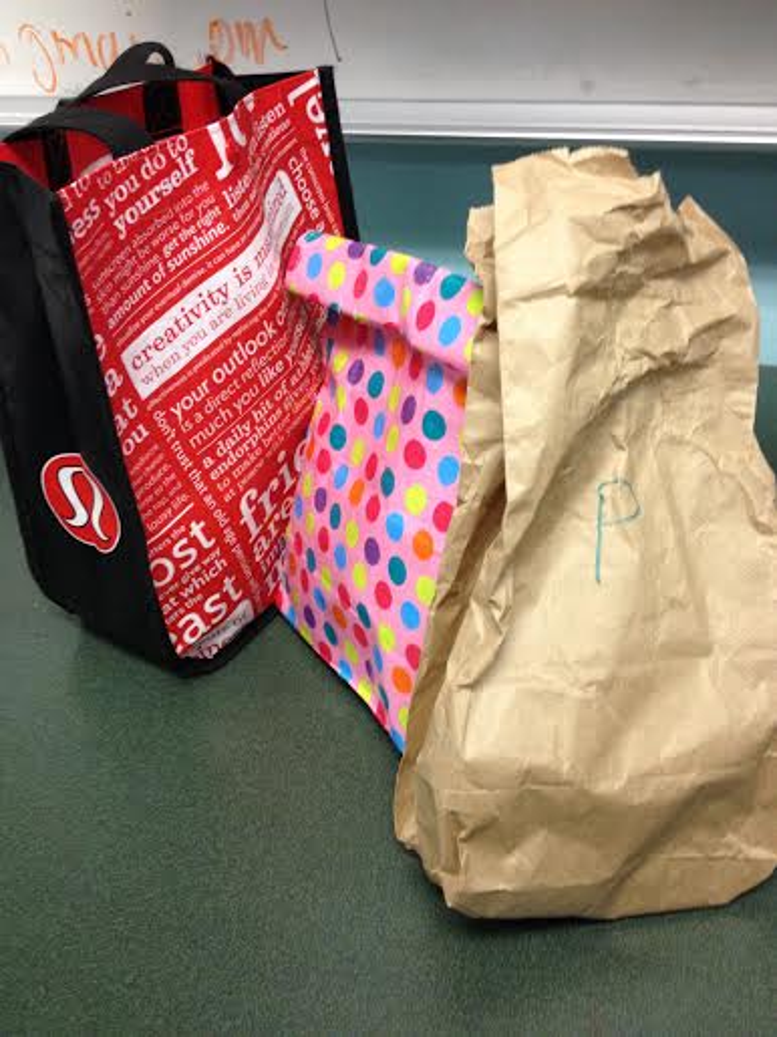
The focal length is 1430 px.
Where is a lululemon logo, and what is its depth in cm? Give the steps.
Location: (81, 502)
Endpoints: (51, 458), (111, 550)
Span in the image = sqrt((111 - 51)^2 + (550 - 458)^2) = 110 px
Actual span: about 5.6 cm
Distance = focal length * actual span / span in the image = 1430 * 5.6 / 110 = 72.8 cm
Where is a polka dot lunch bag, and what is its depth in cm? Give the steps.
Location: (375, 464)
Endpoints: (387, 254), (391, 737)
Span in the image = sqrt((391 - 387)^2 + (737 - 254)^2) = 483 px
Actual span: about 24.2 cm
Distance = focal length * actual span / span in the image = 1430 * 24.2 / 483 = 71.6 cm
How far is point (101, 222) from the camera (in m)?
0.672
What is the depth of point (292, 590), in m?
0.800
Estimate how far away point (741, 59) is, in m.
0.841
